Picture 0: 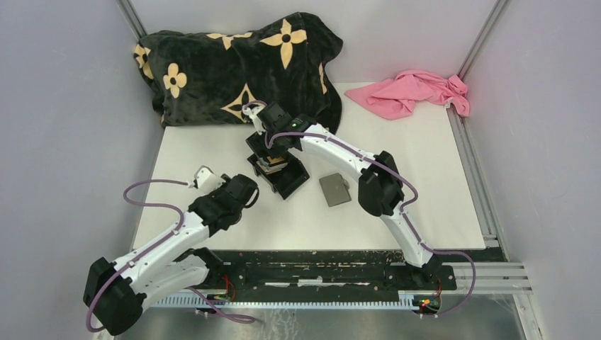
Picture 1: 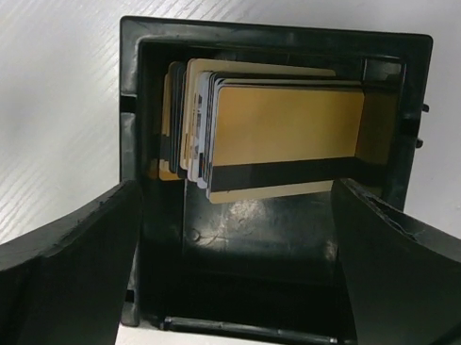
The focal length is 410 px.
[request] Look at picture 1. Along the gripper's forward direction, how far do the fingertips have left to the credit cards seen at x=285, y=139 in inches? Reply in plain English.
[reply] Approx. 1.7 in.
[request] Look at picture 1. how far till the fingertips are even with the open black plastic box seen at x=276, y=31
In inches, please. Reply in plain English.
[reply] 1.9 in more.
